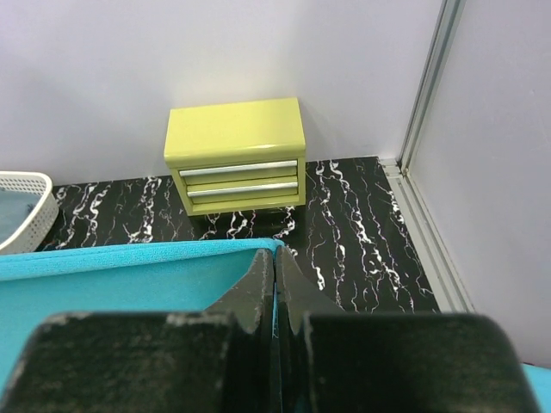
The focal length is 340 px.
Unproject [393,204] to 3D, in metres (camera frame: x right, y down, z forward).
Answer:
(0.265, -0.013, 0.776)

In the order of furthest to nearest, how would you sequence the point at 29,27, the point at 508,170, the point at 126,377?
the point at 29,27
the point at 508,170
the point at 126,377

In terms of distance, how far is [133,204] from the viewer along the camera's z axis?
0.822 m

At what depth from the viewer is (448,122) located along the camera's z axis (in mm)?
668

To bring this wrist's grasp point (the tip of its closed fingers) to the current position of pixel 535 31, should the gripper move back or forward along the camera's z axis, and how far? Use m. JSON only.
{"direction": "forward", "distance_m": 0.293}

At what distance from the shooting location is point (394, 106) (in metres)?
0.778

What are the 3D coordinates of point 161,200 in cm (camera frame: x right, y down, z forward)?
(-28.8, -2.3, 82.5)

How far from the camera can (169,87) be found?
70.0 cm

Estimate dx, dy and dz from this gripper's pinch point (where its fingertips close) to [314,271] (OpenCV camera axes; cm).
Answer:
(7.3, 10.3, 52.6)

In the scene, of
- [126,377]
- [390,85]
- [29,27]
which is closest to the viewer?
[126,377]

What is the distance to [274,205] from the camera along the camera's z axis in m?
0.781

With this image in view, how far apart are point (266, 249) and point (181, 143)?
0.575 metres

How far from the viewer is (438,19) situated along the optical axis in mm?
632

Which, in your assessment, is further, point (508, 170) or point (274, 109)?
point (274, 109)

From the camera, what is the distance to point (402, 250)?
0.694 meters

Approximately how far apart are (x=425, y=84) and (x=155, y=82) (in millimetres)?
570

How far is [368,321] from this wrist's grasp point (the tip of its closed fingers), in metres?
0.117

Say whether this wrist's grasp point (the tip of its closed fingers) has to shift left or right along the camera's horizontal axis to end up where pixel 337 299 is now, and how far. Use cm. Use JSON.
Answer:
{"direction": "right", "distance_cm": 11.1}

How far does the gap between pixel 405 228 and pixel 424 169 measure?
0.167 m

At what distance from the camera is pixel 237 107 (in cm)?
71.3

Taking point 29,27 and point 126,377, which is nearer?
point 126,377

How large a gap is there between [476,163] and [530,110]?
5.72 inches

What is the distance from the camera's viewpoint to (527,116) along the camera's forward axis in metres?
0.470

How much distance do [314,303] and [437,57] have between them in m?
0.734

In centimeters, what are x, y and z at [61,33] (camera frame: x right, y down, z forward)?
(-39.4, -32.1, 60.4)

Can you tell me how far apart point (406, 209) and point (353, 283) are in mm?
235

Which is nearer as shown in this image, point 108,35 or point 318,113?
point 108,35
